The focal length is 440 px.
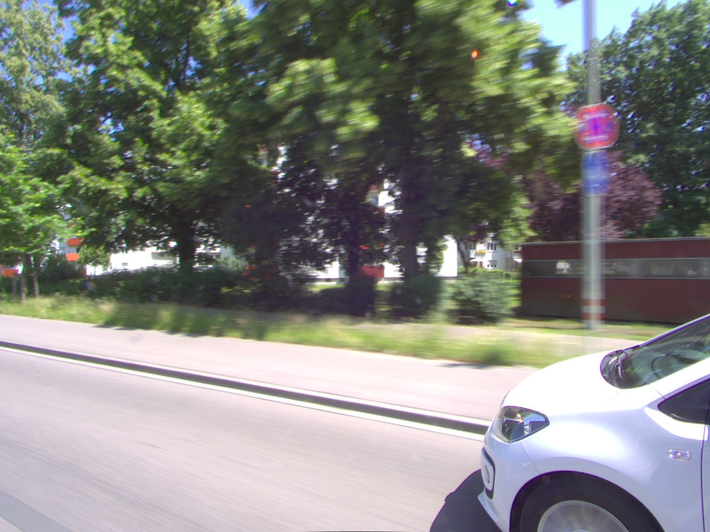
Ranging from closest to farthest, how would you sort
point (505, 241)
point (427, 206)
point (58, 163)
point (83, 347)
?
point (83, 347) < point (427, 206) < point (505, 241) < point (58, 163)

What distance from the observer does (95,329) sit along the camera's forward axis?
1087cm

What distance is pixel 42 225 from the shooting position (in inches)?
636

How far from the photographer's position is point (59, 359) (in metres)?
7.97

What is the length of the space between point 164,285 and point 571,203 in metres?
19.0

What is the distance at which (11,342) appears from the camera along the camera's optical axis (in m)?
9.36

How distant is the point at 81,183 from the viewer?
1733 centimetres

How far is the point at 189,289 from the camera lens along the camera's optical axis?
53.1 ft

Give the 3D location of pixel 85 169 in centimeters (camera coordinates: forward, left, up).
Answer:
(1737, 1073, 371)

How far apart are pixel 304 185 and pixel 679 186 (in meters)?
35.7

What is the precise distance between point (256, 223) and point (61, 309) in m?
6.49

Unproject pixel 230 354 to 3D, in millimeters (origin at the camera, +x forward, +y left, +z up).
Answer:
(7531, 2164, -1489)

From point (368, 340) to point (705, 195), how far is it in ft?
145

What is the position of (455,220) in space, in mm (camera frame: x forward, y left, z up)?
(14242, -3291, 1428)

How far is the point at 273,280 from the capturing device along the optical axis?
45.2 feet

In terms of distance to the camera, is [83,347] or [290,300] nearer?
[83,347]

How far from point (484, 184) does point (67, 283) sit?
2089 centimetres

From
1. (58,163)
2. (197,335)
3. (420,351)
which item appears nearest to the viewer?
(420,351)

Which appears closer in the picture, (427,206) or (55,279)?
(427,206)

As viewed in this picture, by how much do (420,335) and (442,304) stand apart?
159 inches

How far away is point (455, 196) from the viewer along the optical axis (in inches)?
605

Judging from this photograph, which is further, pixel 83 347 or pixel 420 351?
pixel 83 347

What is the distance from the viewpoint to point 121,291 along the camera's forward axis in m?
18.6
